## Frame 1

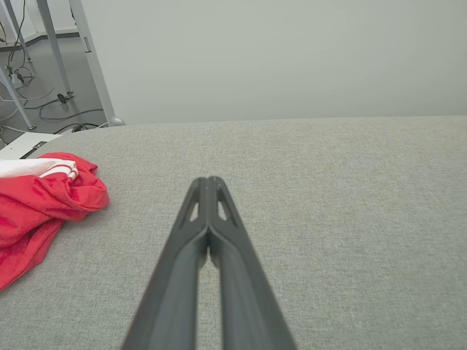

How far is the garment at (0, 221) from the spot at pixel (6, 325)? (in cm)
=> About 9.0 centimetres
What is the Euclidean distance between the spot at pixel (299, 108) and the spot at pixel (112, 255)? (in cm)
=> About 56.2 centimetres
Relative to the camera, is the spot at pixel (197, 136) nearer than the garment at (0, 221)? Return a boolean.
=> False
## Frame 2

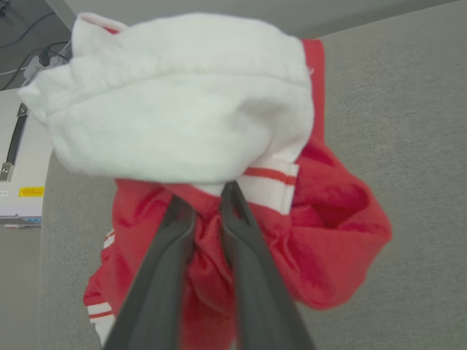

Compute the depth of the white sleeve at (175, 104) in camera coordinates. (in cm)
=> About 7.6 centimetres
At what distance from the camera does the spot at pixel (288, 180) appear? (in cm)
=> About 9.9 centimetres
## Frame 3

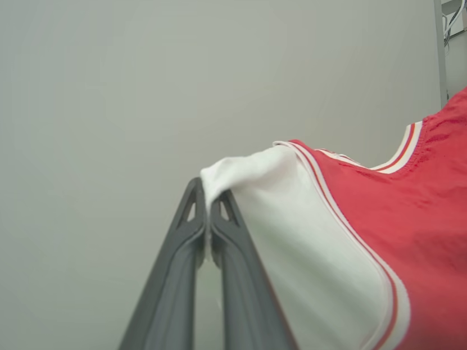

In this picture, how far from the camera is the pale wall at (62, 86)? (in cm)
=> About 39.1 centimetres
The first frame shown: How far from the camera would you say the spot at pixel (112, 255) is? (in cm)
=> About 25.0 centimetres
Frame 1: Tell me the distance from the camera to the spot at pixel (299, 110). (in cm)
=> About 68.3 centimetres
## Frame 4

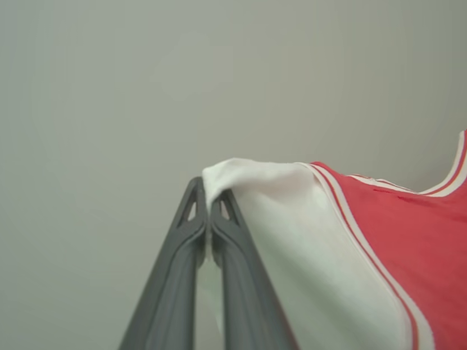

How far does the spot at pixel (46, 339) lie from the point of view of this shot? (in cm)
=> About 31.5 centimetres
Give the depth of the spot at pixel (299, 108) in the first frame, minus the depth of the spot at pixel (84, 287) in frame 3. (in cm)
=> 18.8 centimetres
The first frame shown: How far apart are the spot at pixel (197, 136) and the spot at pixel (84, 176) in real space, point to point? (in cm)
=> About 18.3 centimetres
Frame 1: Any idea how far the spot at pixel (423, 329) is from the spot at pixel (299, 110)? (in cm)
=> About 54.3 centimetres
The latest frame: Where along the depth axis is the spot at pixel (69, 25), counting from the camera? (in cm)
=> About 29.6 centimetres
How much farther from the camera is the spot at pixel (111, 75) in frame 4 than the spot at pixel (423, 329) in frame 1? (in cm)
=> 8.6 centimetres
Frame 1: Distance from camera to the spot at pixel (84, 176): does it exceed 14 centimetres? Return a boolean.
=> True
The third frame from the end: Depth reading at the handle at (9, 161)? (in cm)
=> About 53.5 centimetres
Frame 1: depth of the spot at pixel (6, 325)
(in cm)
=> About 20.1 centimetres
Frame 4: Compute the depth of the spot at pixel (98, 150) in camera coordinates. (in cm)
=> About 29.4 centimetres
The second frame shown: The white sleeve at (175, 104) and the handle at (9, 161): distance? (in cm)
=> About 65.8 centimetres
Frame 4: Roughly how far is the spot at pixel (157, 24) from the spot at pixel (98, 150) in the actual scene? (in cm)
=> About 17.0 centimetres
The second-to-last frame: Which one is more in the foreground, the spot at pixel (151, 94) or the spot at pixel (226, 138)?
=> The spot at pixel (151, 94)
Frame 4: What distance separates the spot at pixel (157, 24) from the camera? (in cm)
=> About 32.1 centimetres
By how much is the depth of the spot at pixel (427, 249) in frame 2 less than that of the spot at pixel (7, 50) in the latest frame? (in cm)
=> 4.4 centimetres
